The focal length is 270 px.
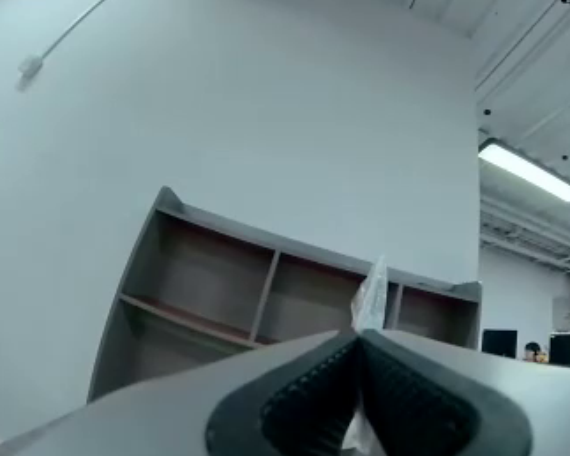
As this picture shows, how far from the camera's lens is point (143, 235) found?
617mm

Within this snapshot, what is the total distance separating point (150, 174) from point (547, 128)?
278.1cm

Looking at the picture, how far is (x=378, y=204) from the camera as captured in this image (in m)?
0.811

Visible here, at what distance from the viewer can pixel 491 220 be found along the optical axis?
3.198 m

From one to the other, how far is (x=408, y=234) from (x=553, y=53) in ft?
5.841

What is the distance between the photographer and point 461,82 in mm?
1029

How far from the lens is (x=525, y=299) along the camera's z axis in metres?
3.404

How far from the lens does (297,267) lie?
2.448ft

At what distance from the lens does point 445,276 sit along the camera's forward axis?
0.756m

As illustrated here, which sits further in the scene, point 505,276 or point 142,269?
point 505,276

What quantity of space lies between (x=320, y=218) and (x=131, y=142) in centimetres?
65.2

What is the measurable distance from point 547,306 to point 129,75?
6227 millimetres

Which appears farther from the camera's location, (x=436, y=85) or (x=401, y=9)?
(x=401, y=9)

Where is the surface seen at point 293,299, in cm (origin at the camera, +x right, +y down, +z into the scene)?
(2.0, 19.4, 72.8)

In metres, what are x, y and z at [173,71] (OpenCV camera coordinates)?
(-0.443, -0.563, 0.905)

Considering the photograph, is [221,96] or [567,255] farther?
[567,255]

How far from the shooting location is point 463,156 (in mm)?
894
